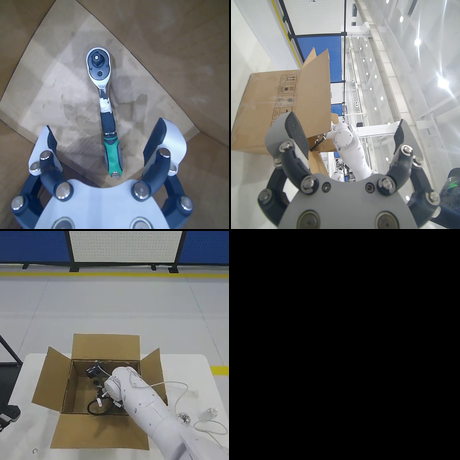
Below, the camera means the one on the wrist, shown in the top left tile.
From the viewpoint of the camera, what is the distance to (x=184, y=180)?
0.16 meters

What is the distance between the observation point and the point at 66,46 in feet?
0.44

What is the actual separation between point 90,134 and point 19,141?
124mm

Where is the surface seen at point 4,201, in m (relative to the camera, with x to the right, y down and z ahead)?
(-0.134, 0.107, 0.106)

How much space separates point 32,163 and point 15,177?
11.0cm

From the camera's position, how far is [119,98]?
162 millimetres

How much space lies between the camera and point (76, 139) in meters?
0.18

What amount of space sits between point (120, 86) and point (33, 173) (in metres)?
0.14

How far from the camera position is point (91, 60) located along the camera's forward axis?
12.1 centimetres

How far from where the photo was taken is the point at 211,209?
111 millimetres

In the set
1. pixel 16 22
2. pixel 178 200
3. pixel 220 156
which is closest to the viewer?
pixel 178 200

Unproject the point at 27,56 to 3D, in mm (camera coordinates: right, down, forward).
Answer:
(-124, -83, 135)

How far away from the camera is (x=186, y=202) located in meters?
0.06

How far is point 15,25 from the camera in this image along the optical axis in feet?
0.31

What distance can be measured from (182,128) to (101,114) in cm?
14.0

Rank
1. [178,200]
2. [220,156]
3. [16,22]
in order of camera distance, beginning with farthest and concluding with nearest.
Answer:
[220,156], [16,22], [178,200]

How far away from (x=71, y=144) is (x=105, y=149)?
6.7 centimetres

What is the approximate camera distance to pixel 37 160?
7.7cm

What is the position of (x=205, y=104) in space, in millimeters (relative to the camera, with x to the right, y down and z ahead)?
(86, -9, 100)

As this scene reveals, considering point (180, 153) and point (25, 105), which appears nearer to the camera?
point (180, 153)

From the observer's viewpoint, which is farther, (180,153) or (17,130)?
(17,130)

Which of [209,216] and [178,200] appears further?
[209,216]
